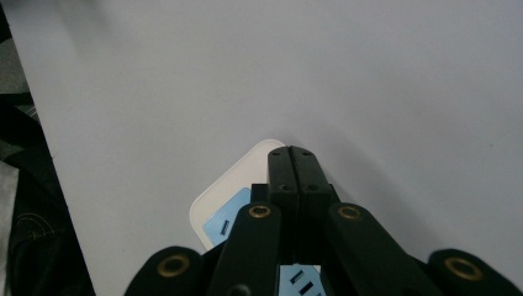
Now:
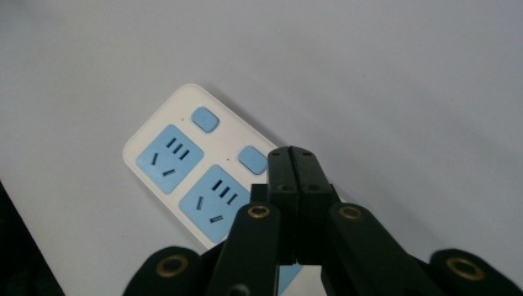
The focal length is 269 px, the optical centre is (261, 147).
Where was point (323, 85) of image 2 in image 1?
[433, 153]
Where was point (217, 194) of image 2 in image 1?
[296, 289]
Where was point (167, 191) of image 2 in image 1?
hidden
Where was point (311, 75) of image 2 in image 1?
[416, 138]
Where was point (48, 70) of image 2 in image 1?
[121, 97]
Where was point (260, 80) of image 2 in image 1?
[350, 137]
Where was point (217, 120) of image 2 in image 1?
hidden
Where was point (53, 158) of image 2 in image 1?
[117, 193]
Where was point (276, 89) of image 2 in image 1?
[370, 150]
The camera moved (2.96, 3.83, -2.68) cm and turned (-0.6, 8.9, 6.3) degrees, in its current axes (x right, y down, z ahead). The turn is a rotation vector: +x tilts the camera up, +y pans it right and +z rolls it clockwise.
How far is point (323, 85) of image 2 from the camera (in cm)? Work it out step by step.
In image 1: (433, 153)
Lens distortion: small
With the camera's turn undone = (433, 153) rotated by (0.6, -8.9, -6.3) degrees = (379, 135)
Shift in x = 379 - 323 = 56 px
Pixels from centre = 379 - 261 = 118 px
Depth = (focal length * move right - pixels from centre * move ahead) / shift = (269 * 2.96 - 118 * (-2.68)) / 56 = (796.24 - (-316.24)) / 56 = 1112.48 / 56 = 19.9 cm
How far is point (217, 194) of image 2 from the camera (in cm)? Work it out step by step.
In image 1: (296, 289)
Lens distortion: small
With the camera's turn undone = (296, 289) rotated by (0.6, -8.9, -6.3) degrees = (269, 281)
Shift in y = 281 - 194 = 87 px
Pixels from centre = 281 - 147 = 134 px
Depth = (focal length * move down - pixels from centre * move ahead) / shift = (269 * 3.83 - 134 * (-2.68)) / 87 = (1030.27 - (-359.12)) / 87 = 1389.39 / 87 = 16.0 cm
